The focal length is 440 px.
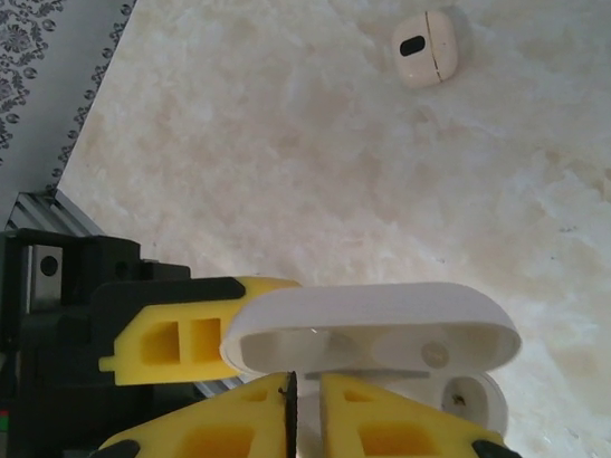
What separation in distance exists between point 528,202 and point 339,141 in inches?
6.03

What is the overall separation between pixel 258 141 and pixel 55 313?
0.312 m

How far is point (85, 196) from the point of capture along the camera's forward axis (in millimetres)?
518

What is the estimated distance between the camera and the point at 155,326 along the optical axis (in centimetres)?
10.9

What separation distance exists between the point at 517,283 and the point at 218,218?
0.867ft

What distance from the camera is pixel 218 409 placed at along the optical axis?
0.239 ft

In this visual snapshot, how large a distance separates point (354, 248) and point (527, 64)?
182mm

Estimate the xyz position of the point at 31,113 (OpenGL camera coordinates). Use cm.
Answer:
(-34.0, 14.4, -53.9)

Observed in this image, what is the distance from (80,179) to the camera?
1.717 feet

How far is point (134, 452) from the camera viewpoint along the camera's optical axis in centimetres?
6.1

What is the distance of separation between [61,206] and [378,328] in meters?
0.556

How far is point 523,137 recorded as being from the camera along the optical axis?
30.3cm

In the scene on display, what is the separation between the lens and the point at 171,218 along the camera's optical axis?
1.479ft

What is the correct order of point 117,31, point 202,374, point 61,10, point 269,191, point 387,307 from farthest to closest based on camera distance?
point 117,31
point 61,10
point 269,191
point 202,374
point 387,307

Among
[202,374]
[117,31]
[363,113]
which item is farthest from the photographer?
[117,31]

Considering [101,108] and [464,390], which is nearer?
[464,390]

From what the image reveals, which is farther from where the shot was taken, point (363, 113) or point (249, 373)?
point (363, 113)

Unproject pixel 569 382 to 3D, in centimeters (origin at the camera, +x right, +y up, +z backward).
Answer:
(17.1, -9.9, -28.2)

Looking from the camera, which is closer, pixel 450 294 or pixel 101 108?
pixel 450 294

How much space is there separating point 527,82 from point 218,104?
0.273 metres

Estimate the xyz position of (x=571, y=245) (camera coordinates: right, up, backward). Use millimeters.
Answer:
(174, -11, -286)

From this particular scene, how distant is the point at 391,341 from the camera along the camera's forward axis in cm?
8.9

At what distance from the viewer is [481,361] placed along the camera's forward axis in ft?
0.296
